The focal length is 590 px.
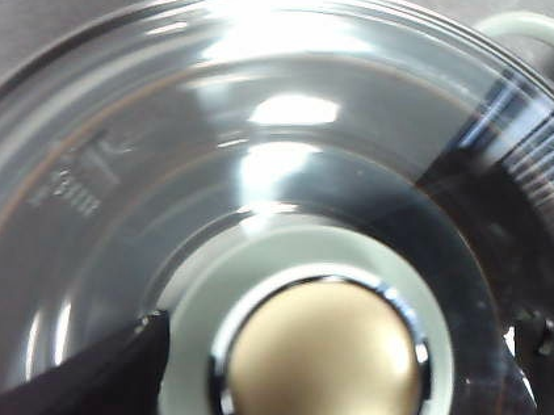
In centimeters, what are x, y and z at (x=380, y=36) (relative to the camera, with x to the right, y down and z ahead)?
(3.4, -5.6, 19.3)

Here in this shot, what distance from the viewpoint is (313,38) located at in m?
0.194

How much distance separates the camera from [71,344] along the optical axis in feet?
0.672

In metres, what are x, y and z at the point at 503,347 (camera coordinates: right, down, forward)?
(0.081, 0.050, 0.208)

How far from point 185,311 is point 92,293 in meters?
0.083

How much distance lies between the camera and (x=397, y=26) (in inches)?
7.57

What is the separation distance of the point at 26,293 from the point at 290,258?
0.104 metres

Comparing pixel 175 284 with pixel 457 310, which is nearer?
pixel 175 284

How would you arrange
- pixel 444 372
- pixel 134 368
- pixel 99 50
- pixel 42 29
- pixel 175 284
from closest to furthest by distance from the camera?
pixel 134 368 → pixel 444 372 → pixel 175 284 → pixel 99 50 → pixel 42 29

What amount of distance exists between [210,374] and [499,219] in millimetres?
129

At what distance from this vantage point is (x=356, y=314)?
0.388 ft

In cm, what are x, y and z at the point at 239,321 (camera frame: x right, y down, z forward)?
(-0.7, 2.3, 12.0)

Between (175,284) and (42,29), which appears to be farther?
(42,29)

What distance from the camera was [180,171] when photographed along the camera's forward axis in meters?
0.206

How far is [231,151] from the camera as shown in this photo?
0.678 feet

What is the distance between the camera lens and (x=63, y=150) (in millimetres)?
188

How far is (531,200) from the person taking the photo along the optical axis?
199mm

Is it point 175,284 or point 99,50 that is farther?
point 99,50

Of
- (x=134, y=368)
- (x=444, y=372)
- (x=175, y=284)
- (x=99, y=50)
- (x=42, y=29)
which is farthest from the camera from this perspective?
(x=42, y=29)

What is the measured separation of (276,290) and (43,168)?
100 millimetres

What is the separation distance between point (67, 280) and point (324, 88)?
0.344ft

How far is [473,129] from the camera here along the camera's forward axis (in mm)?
200

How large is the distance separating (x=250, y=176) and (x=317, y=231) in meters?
0.074
